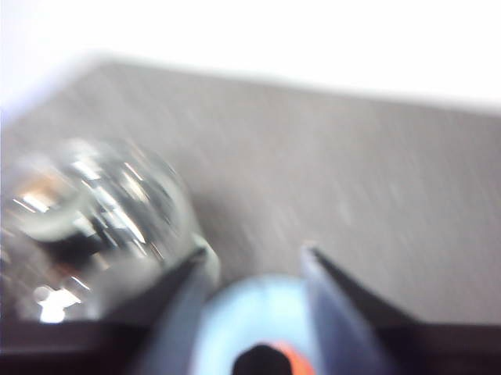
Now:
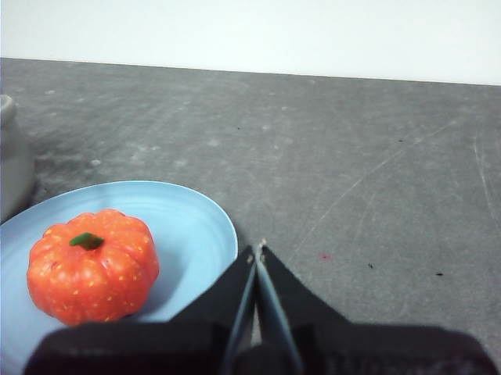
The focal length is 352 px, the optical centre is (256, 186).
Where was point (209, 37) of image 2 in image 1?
[340, 56]
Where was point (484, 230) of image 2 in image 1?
out of view
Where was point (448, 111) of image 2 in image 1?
out of view
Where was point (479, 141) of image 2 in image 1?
out of view
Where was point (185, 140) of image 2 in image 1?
[318, 204]
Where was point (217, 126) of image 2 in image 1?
[347, 185]
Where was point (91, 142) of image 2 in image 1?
[238, 199]
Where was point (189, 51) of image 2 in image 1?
[317, 67]
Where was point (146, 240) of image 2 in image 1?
out of view
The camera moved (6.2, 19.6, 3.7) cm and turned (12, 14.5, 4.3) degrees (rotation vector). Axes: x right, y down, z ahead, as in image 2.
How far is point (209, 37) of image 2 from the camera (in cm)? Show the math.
Same point in image 1: (340, 56)
Lens distortion: small
Corrected for the turn = (340, 56) rotated by (-12, -14.5, -4.3) degrees = (241, 135)
Parallax in y = 135 − 37 = 98 px
Pixels from centre = 135 − 186 = -51 px
Depth = (focal length × move down − pixels from centre × move ahead) ÷ parallax = (352 × 19.6 − (-51) × 3.7) ÷ 98 = (6899.2 − (-188.7)) ÷ 98 = 7087.9 ÷ 98 = 72.3 cm
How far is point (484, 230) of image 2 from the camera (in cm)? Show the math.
Same point in image 1: out of view, so can't triangulate
Depth ≈ 32.5 cm
